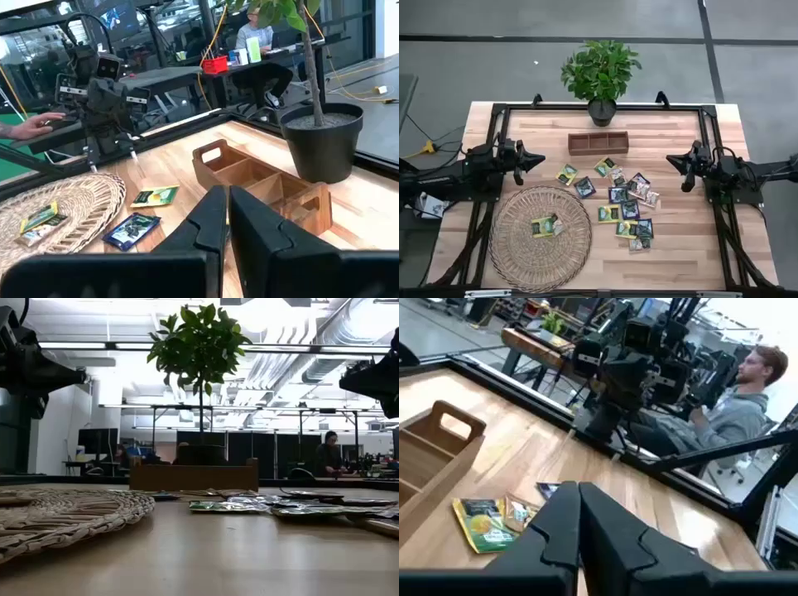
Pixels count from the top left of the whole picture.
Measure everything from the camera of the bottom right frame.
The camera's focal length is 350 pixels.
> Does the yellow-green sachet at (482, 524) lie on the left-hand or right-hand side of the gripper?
left
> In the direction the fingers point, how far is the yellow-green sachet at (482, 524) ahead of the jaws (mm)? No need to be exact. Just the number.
191
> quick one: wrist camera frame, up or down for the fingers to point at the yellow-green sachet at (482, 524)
down
